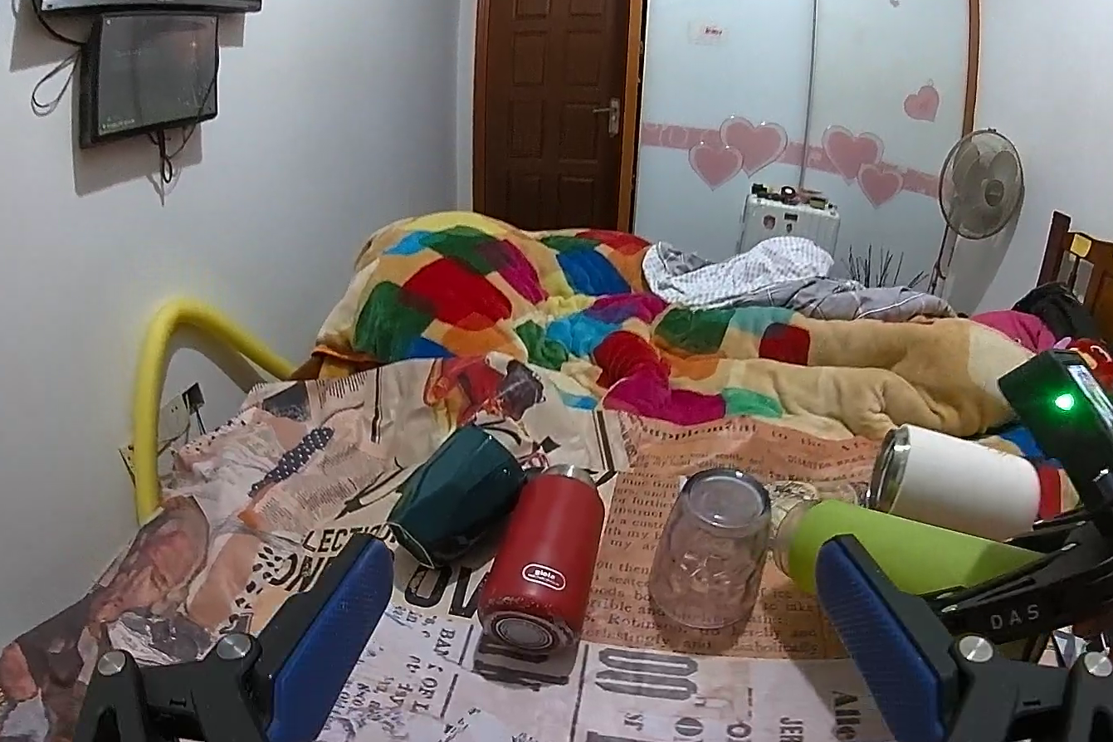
Query: Depth to the colourful patchwork blanket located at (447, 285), please. Roughly is fine.
Result: 76 cm.
Query: In the real world, how wide is the dark teal cup? Roughly is fine.
Result: 6 cm.
Query: The dark teal cup or the red flask, which one's closer?
Result: The red flask.
